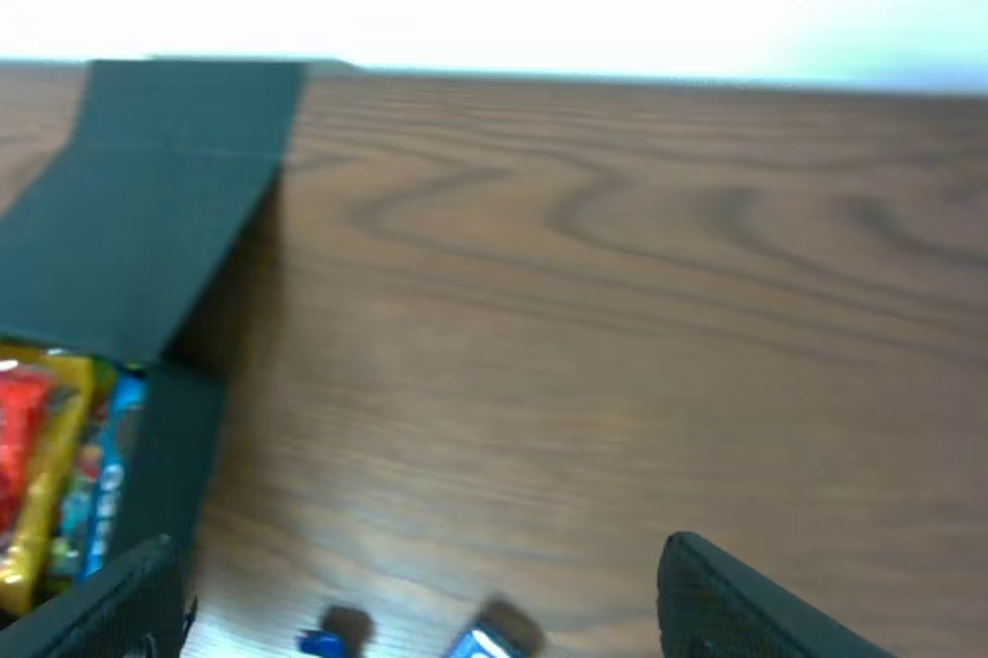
How far are the tips of the gripper jaws from the lid at x=83, y=276 (meters)? Format: JSON

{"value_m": 0.397}

